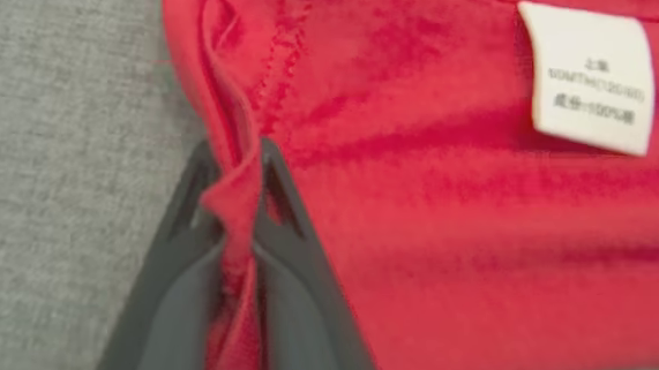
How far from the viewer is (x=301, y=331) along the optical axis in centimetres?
7.2

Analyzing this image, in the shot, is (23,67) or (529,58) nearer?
(23,67)

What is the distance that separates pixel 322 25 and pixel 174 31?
0.098 ft

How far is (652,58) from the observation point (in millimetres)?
125

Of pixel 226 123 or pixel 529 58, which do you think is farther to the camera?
pixel 529 58

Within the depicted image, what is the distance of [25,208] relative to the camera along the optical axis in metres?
0.09

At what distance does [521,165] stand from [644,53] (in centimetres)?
3.7

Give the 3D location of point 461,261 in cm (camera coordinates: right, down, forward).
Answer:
(2.3, 1.3, 10.6)

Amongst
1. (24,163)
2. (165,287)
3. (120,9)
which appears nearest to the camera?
(165,287)

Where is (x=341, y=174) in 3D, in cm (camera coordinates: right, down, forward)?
(0.2, -0.2, 10.7)

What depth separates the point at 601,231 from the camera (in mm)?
113

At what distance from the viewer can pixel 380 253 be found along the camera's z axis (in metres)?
0.10

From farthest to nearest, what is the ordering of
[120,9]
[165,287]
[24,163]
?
[120,9], [24,163], [165,287]

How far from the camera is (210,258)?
0.08m

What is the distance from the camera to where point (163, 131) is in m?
0.10

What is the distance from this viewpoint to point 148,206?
0.315 feet

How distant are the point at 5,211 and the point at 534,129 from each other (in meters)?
0.10

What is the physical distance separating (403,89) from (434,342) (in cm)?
4.8

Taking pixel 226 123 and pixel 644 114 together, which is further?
pixel 644 114

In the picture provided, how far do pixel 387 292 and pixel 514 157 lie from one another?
0.04 metres

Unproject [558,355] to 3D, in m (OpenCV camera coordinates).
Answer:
(0.038, 0.029, 0.107)

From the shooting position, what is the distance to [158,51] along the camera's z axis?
111 millimetres

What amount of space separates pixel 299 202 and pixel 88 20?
0.06 meters
